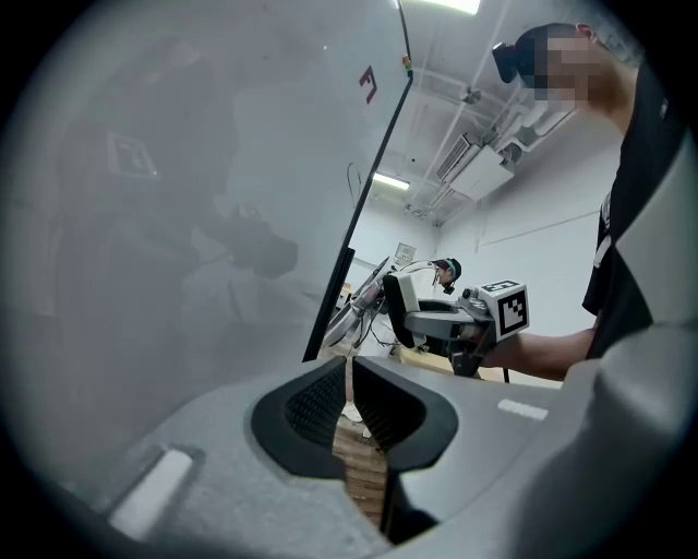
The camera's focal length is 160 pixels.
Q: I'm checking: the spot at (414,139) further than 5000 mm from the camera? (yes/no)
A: No.
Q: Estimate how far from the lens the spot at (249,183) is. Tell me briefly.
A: Close to 110 mm.
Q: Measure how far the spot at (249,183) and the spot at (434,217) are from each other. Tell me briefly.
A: Around 4521 mm, point to point.
